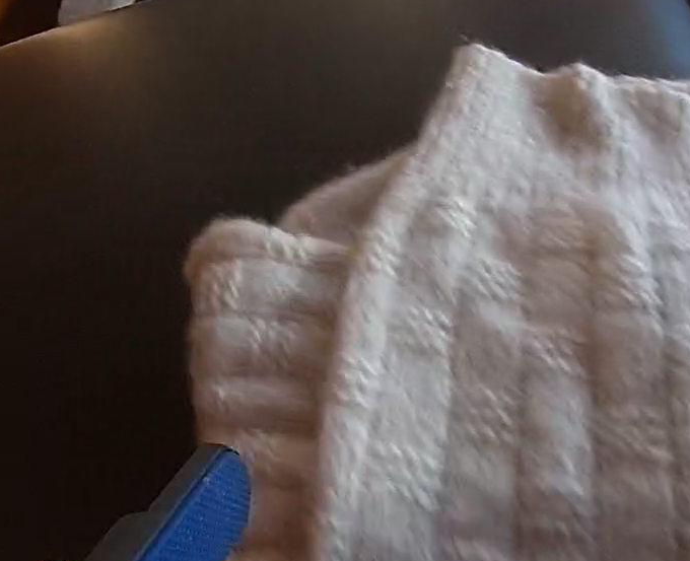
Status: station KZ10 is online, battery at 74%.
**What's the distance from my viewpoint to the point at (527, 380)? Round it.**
The photo places the point at (527, 380) at a depth of 13 cm.

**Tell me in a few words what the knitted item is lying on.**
a dark, smooth surface

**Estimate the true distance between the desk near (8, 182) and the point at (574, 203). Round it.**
The Euclidean distance from the desk near (8, 182) to the point at (574, 203) measures 27 cm.

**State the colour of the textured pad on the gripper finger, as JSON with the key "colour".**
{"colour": "blue"}

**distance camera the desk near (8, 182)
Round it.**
Looking through the camera, the desk near (8, 182) is about 29 cm away.

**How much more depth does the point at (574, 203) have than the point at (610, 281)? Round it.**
The extra depth of the point at (574, 203) over the point at (610, 281) is 2 cm.

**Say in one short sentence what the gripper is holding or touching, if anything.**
The gripper finger appears to be touching the edge of the pale knitted fabric.

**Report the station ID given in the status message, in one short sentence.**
The station ID is KZ10.

